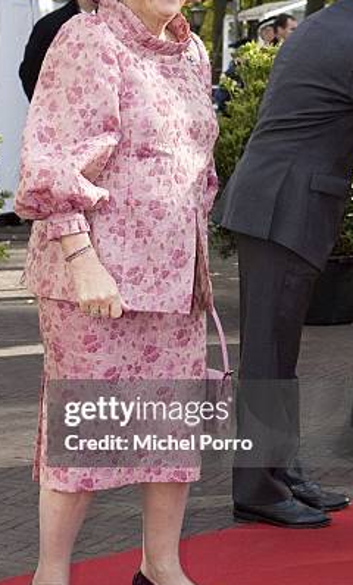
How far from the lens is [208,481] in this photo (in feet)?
20.9

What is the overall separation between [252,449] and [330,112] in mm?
1212

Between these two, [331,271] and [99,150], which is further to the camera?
[331,271]

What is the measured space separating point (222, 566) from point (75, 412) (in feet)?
3.75

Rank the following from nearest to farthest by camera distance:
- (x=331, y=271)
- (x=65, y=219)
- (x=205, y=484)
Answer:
1. (x=65, y=219)
2. (x=205, y=484)
3. (x=331, y=271)

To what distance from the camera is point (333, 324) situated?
406 inches

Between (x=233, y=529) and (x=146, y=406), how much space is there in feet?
4.75

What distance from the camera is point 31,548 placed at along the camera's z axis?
5.33 meters

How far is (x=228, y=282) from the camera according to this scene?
1239 centimetres

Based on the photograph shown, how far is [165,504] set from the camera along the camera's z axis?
4433 millimetres

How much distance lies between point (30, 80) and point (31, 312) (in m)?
2.13

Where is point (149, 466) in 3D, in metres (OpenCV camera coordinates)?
(-0.07, 0.46, 4.33)

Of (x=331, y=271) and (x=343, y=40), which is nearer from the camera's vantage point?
(x=343, y=40)

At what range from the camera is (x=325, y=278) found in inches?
400

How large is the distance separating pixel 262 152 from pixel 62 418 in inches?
65.8

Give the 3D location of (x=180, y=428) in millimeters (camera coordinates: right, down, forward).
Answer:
(10, 364, 4377)

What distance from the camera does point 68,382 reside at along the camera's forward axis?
424 centimetres

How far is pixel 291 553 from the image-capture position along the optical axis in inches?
209

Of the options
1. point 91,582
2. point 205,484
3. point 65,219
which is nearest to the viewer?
point 65,219

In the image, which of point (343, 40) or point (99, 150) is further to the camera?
point (343, 40)

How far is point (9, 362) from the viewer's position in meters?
9.10

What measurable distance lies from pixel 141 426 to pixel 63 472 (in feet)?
0.81

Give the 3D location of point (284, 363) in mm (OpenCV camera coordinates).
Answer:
(376, 248, 5699)
